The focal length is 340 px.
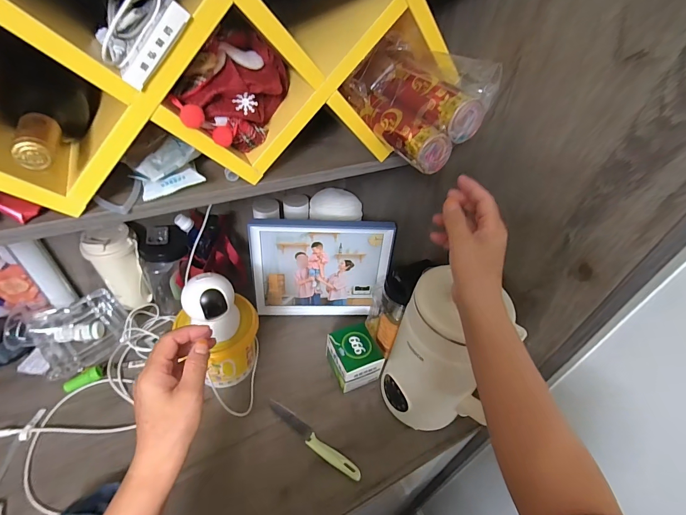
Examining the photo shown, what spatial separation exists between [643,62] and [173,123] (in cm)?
42.9

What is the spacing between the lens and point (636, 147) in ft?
1.01

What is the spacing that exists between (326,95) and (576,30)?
25.4 cm

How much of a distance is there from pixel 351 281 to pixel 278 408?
11.21 inches

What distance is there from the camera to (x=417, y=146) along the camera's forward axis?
37.3 centimetres

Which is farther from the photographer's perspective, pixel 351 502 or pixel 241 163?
pixel 351 502

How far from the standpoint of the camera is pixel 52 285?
650mm

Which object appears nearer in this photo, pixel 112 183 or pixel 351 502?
pixel 112 183

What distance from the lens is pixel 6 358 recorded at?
1.977 ft

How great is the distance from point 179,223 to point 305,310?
314 mm

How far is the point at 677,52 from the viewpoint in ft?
0.89

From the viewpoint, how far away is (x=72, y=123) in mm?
365

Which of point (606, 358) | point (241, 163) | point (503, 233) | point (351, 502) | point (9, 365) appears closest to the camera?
point (503, 233)

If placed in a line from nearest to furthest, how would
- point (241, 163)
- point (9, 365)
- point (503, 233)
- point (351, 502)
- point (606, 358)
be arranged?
point (503, 233), point (241, 163), point (606, 358), point (351, 502), point (9, 365)

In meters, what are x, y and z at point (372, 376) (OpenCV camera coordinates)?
(0.055, 0.225, 0.638)

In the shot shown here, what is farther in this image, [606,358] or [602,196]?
[606,358]

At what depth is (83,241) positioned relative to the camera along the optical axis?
0.60 m

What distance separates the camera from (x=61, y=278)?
2.175 feet

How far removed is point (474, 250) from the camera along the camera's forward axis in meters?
0.34

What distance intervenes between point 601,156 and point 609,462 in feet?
1.34

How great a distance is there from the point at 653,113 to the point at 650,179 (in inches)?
2.24

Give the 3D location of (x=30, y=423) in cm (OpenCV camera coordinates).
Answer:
(-50.5, 26.8, 54.5)

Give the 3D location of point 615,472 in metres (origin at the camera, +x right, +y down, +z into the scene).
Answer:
(0.365, 0.288, 0.452)
